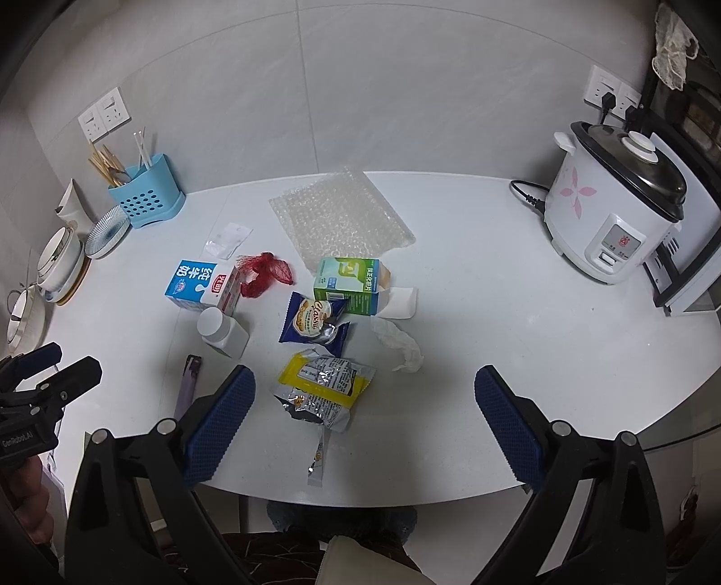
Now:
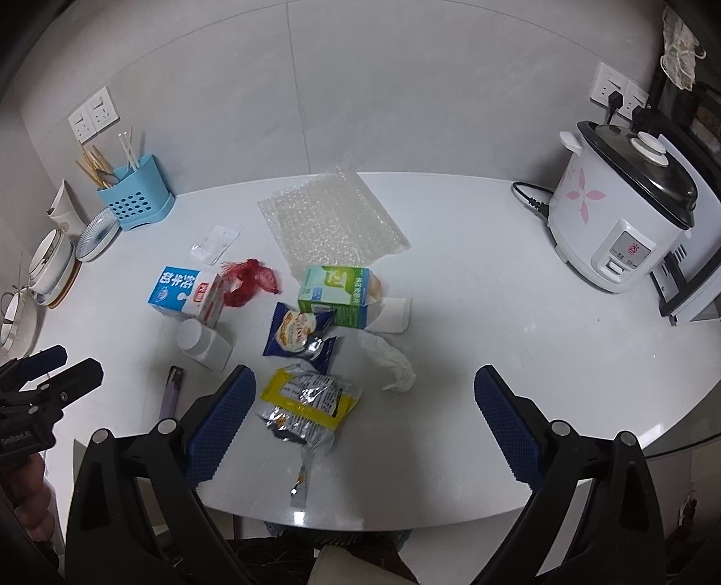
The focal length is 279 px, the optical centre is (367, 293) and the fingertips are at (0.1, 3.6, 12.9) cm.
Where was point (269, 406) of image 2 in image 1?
[287, 388]
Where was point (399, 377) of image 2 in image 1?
[408, 358]
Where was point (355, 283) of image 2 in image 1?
[367, 273]
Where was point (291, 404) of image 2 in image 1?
[309, 385]
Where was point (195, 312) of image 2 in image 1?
[214, 302]
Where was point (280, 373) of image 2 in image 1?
[297, 358]
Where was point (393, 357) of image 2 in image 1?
[402, 340]
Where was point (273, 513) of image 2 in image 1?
[291, 493]
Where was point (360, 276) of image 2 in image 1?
[371, 266]
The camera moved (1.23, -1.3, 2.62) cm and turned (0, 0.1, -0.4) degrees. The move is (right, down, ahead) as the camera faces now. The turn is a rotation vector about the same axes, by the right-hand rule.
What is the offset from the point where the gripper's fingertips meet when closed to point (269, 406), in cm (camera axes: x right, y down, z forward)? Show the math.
Match in image 1: (287, 388)
Lens distortion: too large to triangulate
Depth ≈ 25.3 cm
Right of the camera ≈ -9.9 cm
Down from the camera ≈ 11.5 cm
Offset = (right, down, depth) - fingertips = (-9.9, 11.5, 25.3) - (0.1, 3.6, 12.9) = (-10.0, 7.9, 12.4) cm
Between the fingers? no
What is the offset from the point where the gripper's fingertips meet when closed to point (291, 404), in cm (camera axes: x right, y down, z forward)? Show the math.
Match in image 1: (309, 385)
Lens distortion: too large to triangulate
Depth ≈ 25.4 cm
Right of the camera ≈ -7.5 cm
Down from the camera ≈ 11.1 cm
Offset = (right, down, depth) - fingertips = (-7.5, 11.1, 25.4) - (0.1, 3.6, 12.9) = (-7.6, 7.5, 12.5) cm
Between the fingers? no
